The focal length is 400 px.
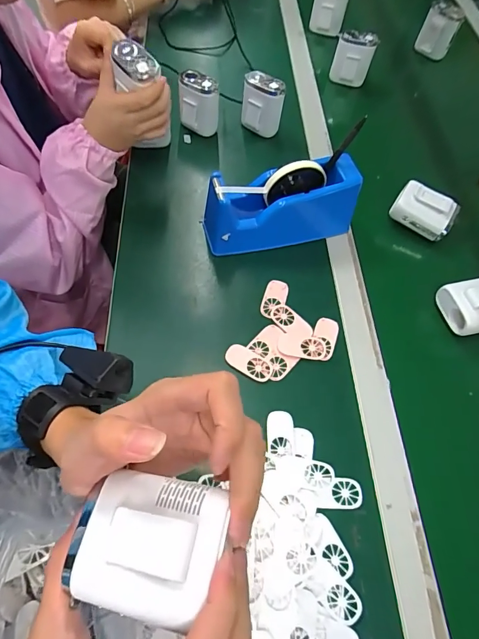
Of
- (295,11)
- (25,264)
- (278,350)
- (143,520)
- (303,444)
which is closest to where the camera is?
(143,520)

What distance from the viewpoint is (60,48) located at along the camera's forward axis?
586 millimetres

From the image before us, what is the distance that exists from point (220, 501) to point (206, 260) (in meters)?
0.379

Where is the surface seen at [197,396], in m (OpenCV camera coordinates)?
(-0.023, 0.040, 0.212)

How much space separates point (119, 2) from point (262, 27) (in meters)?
0.312

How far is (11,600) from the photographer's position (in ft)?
1.129

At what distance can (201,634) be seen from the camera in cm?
17.7

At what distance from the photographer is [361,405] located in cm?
46.4

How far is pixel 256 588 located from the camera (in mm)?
355

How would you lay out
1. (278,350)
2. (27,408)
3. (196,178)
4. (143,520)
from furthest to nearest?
(196,178)
(278,350)
(27,408)
(143,520)

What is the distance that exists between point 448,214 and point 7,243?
61.2cm

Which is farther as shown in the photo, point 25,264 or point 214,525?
point 25,264

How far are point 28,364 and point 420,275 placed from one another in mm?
551

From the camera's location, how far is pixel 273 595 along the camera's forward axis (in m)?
0.353

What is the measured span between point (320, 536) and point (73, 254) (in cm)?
47.8

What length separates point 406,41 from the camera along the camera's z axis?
125.1 centimetres

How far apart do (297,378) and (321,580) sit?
0.648 ft

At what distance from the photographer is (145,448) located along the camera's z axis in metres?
0.180

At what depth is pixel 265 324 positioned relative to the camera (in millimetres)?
506

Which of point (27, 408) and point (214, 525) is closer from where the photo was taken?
point (214, 525)

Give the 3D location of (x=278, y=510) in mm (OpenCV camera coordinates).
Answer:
(38, 185, 394)

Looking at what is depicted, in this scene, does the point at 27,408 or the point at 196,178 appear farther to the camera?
the point at 196,178

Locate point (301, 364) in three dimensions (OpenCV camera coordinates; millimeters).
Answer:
(74, 53, 484)
